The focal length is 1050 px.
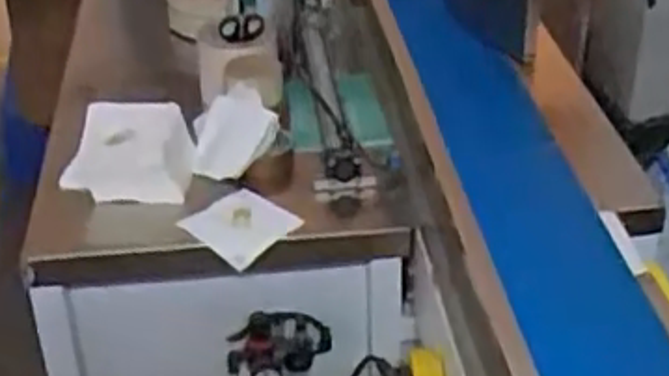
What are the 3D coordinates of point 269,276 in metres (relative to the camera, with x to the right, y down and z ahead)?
(-0.085, 0.116, 1.379)

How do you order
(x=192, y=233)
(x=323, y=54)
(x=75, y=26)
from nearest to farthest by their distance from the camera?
(x=192, y=233), (x=323, y=54), (x=75, y=26)

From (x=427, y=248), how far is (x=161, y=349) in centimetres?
43.0

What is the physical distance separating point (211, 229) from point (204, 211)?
0.044 m

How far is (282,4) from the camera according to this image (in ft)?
5.871

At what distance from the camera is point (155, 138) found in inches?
50.99

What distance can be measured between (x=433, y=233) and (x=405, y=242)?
43mm

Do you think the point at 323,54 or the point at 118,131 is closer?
the point at 118,131

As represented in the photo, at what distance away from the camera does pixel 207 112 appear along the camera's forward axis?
1529mm

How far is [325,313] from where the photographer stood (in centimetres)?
140.7

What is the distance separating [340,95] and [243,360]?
0.419m

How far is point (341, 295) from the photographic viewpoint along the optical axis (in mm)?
1383

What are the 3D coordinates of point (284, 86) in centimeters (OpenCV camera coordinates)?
(-6.8, -13.8, 142.8)

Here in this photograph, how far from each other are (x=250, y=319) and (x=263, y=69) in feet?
1.112

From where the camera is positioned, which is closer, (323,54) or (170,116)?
(170,116)

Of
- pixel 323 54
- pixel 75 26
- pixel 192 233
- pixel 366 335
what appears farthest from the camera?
pixel 75 26

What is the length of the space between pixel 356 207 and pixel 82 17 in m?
1.248

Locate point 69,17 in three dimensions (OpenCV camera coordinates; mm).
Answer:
(-620, -400, 2470)

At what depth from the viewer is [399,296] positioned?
1.370m

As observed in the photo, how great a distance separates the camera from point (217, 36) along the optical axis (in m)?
1.534

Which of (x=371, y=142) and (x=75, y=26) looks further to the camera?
(x=75, y=26)

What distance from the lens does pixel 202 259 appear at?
51.01 inches

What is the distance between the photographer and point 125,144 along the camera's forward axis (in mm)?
1316
